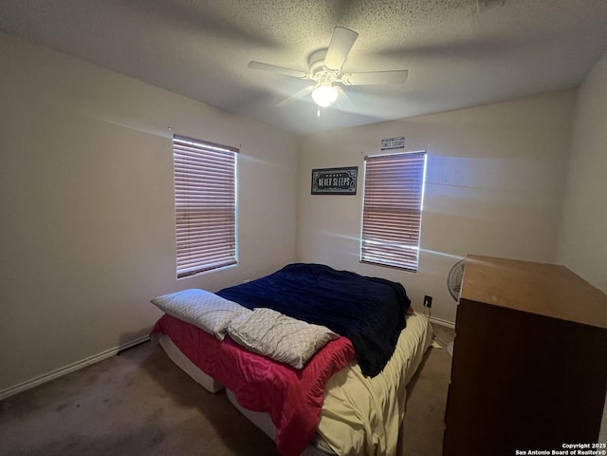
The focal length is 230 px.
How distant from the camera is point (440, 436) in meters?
1.43

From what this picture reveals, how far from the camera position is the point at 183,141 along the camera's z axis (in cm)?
246

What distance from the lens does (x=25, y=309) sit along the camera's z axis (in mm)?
1662

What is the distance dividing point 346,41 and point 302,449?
6.78ft

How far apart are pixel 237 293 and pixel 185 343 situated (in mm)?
597

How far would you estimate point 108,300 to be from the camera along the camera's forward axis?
204 centimetres

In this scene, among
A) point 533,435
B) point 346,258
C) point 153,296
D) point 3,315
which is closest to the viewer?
point 533,435

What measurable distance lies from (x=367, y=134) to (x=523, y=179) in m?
1.73

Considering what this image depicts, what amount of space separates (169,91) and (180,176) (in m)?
0.81

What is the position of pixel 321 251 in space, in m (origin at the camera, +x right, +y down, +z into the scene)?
(0.28, 0.37, 3.69)

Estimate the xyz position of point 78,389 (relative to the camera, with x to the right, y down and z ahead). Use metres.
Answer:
(-1.64, 1.17, 1.71)

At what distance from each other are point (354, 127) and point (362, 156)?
0.43 m

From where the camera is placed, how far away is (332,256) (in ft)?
11.7

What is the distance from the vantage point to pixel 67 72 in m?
1.75

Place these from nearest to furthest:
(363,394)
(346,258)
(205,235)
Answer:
(363,394) < (205,235) < (346,258)

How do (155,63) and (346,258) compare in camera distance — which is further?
(346,258)

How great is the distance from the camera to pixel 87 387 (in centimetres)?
172

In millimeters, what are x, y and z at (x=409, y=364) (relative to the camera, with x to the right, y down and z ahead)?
(802, 1033, 1780)

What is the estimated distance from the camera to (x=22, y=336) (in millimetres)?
1662

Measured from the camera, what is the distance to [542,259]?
87.9 inches

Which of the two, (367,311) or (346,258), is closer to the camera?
(367,311)

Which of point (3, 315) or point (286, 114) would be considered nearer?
point (3, 315)

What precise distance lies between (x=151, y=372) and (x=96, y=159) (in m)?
1.78
